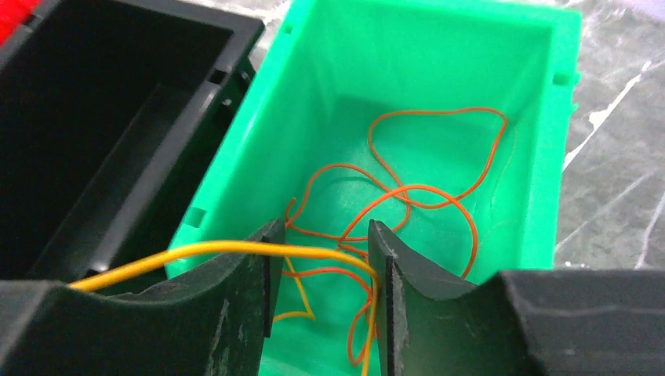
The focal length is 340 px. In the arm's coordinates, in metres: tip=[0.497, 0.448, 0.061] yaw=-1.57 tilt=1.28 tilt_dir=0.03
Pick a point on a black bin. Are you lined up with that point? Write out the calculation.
Black bin: pixel (128, 72)
Spot straight below the gripper: (335, 249)
Gap right in the image ≈ -0.132 m
Gap up in the image ≈ 0.110 m
Image right, in the arm's axes = (cos(yaw), sin(yaw)) = (cos(-1.57), sin(-1.57)) = (0.001, -1.000)
Image up, in the arm's axes = (-sin(yaw), cos(yaw)) = (1.000, 0.001)
Move = gap right × image right + gap up × image up = -0.132 × (0.001, -1.000) + 0.110 × (1.000, 0.001) = (0.110, 0.132) m
Goal = tip + move = (0.497, 0.448) + (0.110, 0.132) = (0.607, 0.580) m
Distance to move = √(0.110² + 0.132²) = 0.172 m
Lined up (within 0.02 m)? 0.172 ≥ 0.02, so no
